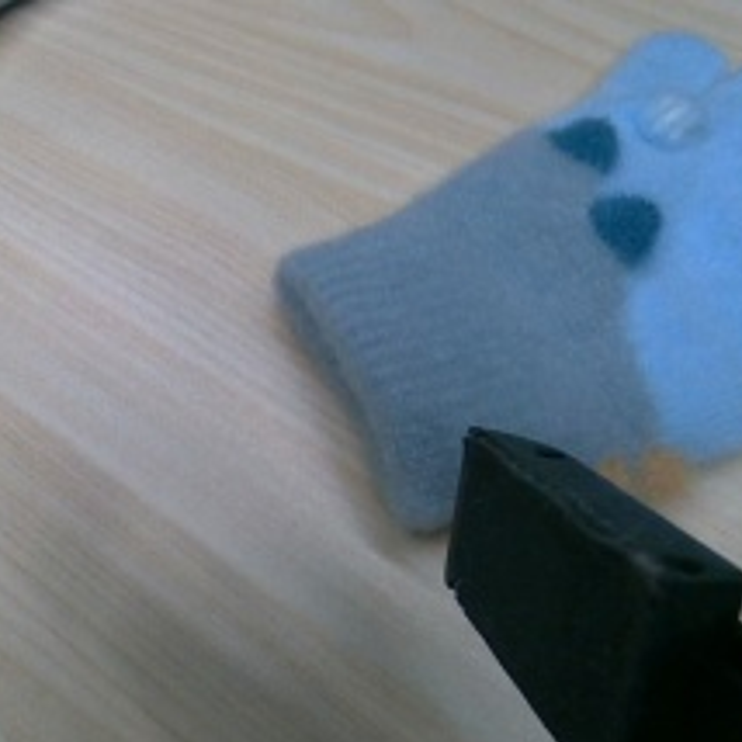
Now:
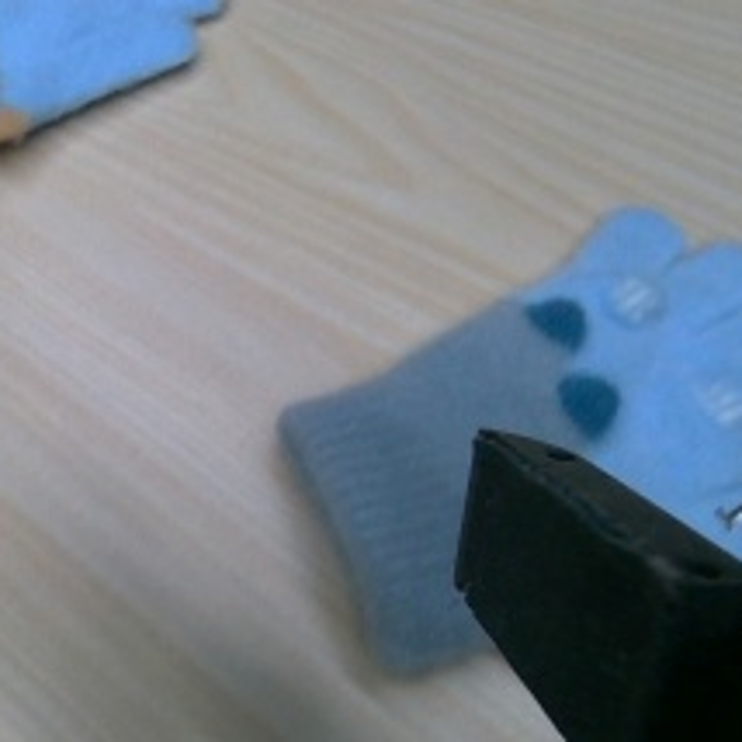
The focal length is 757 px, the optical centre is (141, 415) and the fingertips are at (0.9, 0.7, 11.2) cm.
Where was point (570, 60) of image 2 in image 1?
out of view
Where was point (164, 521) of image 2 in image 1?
[154, 390]
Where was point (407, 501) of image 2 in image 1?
[423, 336]
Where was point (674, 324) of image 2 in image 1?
[719, 142]
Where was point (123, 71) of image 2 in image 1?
out of view
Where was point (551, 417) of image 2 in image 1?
[583, 243]
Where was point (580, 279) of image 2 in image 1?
[608, 104]
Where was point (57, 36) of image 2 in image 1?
out of view
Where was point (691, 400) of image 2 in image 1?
out of view
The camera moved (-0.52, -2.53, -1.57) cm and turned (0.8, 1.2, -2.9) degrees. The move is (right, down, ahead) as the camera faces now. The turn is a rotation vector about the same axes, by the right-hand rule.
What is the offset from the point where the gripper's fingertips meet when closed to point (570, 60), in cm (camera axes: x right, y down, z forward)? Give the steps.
Match in image 1: out of view, so can't triangulate
Depth by eye ~ 21.6 cm
Right of the camera ~ 12.4 cm
Down from the camera ~ -10.3 cm
Offset = (right, down, depth) - fingertips = (12.4, -10.3, 21.6) - (0.9, 0.7, 11.2) = (11.5, -11.0, 10.4) cm
Is that point where the fingertips would close? no
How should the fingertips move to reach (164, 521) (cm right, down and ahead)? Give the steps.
Match in image 1: (154, 390)
Lens distortion: small
Corrected for the turn = (154, 390) rotated by (-0.8, -1.2, 2.9) degrees = (139, 401)
Shift in y = 401 - 521 = -120 px
Pixels from centre = 401 - 415 = -14 px
Depth = (focal length * move down - pixels from centre * move ahead) / shift = (757 * (-2.53) - (-14) * (-1.57)) / (-120) = (-1915.21 - 21.98) / (-120) = -1937.19 / (-120) = 16.1 cm
Right of the camera = (x - centre x) * depth / focal length = (164 - 141) * 16.1 / 757 = 0.5 cm
Down from the camera = (y - centre y) * depth / focal length = (521 - 415) * 16.1 / 757 = 2.3 cm
Offset = (right, down, depth) - fingertips = (0.5, 2.3, 16.1) - (0.9, 0.7, 11.2) = (-0.4, 1.6, 4.9) cm
Is that point where the fingertips would close? no
